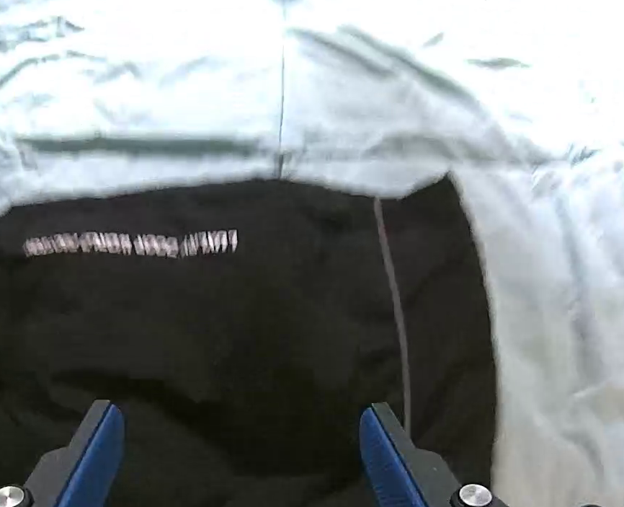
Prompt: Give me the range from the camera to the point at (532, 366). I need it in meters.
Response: About 0.293 meters.

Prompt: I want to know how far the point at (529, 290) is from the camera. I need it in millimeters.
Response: The camera is 321 millimeters from the point at (529, 290).

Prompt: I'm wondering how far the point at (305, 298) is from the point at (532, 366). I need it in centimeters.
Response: Around 17.9 centimeters.

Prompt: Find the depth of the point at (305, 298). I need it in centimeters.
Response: Looks like 27.1 centimeters.

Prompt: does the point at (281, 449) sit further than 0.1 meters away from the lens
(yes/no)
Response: yes

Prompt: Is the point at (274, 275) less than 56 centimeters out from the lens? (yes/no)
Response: yes

